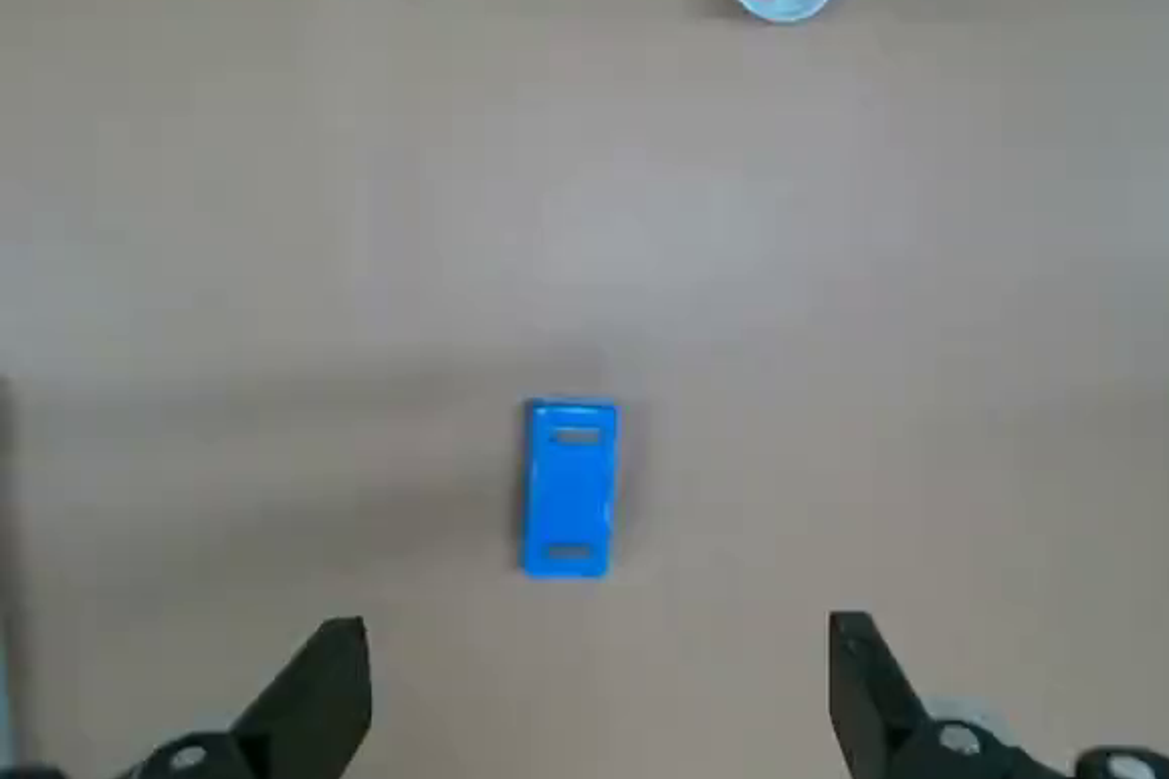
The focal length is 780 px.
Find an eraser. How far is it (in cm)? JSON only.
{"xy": [570, 485], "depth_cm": 47.4}
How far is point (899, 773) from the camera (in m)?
0.092
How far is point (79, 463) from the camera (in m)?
0.468
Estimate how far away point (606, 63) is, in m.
0.496
